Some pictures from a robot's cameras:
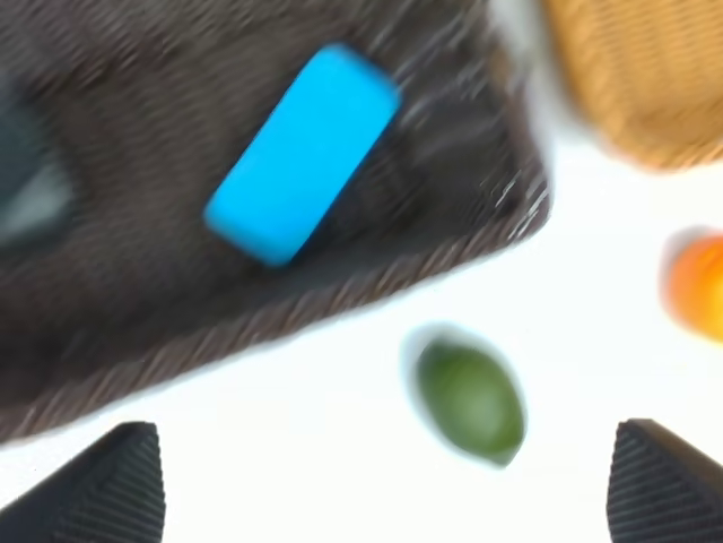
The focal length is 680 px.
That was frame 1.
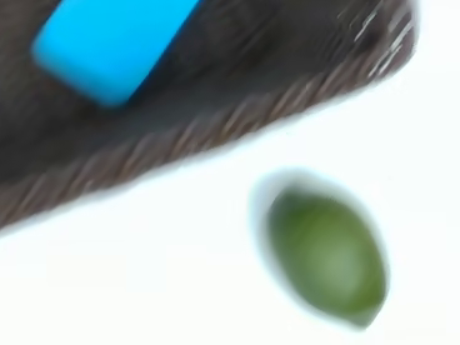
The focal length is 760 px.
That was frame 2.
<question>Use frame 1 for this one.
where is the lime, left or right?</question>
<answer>right</answer>
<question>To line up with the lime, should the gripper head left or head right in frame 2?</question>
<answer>right</answer>
